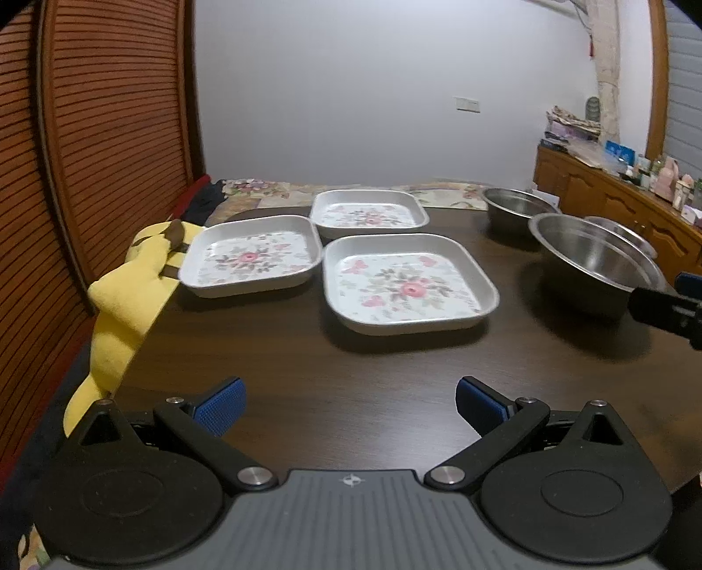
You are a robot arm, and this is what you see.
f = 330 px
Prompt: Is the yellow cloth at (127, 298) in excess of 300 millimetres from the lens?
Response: Yes.

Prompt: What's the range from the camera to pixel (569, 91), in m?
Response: Depth: 1.651 metres.

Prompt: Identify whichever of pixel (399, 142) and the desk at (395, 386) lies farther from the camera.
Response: Looks like pixel (399, 142).

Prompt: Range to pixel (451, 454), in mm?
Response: I'd say 174 millimetres.

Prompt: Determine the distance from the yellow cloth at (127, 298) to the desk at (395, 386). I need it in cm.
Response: 41.7 centimetres

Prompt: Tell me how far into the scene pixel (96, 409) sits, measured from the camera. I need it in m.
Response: The camera is 0.075 metres from pixel (96, 409).

